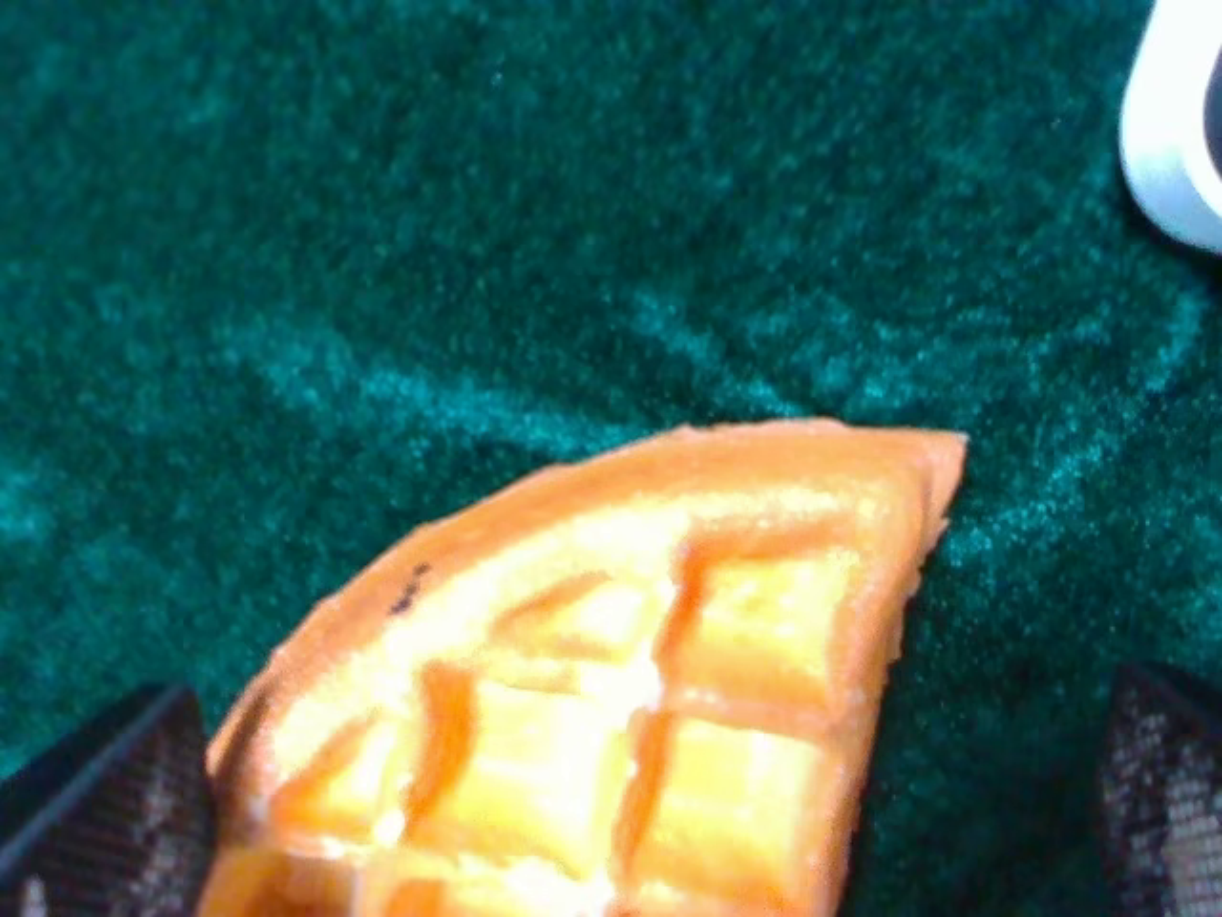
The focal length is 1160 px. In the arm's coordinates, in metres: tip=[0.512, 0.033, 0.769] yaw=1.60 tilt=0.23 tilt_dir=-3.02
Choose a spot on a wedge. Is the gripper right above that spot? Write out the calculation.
Wedge: pixel (631, 669)
Spot straight below the gripper: (639, 750)
Error right in the picture ≈ -0.001 m
Error up in the picture ≈ 0.009 m
Picture right, in the arm's axes = (cos(yaw), sin(yaw)) = (cos(1.60), sin(1.60)) = (-0.029, 1.000)
Picture up, in the arm's axes = (-sin(yaw), cos(yaw)) = (-1.000, -0.029)
Move = error right * picture right + error up * picture up = -0.001 * (-0.029, 1.000) + 0.009 * (-1.000, -0.029) = (-0.009, -0.001) m
New position = tip + move = (0.512, 0.033) + (-0.009, -0.001) = (0.503, 0.032) m
Distance to move = sqrt((-0.009)^2 + (-0.001)^2) = 0.009 m
Lined up (within 0.02 m)? 0.009 < 0.02, so yes
